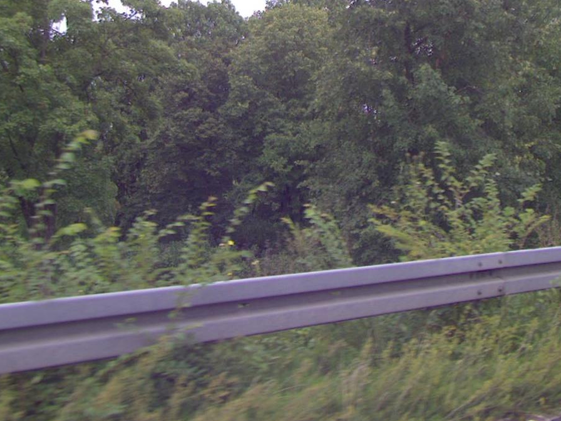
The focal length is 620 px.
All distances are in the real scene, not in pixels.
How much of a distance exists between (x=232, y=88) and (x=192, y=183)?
6.86 meters

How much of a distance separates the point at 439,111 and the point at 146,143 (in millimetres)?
26218

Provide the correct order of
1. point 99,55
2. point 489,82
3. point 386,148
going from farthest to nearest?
point 99,55, point 386,148, point 489,82

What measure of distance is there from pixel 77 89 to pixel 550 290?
15.8 m

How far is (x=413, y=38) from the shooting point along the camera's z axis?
12.3 m

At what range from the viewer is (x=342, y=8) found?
1308 centimetres

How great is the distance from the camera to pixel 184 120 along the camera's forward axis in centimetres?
3204

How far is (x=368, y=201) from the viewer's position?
443 inches

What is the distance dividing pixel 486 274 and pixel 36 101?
1551 cm

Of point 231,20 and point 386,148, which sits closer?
point 386,148

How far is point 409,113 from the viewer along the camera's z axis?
1144cm

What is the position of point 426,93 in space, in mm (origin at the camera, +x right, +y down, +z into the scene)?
(2475, -1945, 10652)

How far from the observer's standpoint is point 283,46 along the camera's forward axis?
1411 inches

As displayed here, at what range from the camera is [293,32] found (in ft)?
104

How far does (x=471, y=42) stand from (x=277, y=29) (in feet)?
71.3

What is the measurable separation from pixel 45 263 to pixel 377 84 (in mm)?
11717

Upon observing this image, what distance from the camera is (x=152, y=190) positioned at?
3553 centimetres

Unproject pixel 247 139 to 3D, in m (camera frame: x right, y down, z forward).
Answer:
(-1.87, -3.81, 33.91)

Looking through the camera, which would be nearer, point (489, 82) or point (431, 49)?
point (489, 82)

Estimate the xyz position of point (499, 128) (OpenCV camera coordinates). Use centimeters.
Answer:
(421, -155, 1217)

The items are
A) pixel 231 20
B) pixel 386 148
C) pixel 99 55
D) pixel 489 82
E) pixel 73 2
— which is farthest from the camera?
pixel 231 20

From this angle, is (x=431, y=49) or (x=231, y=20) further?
(x=231, y=20)

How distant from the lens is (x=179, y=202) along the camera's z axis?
3483 centimetres
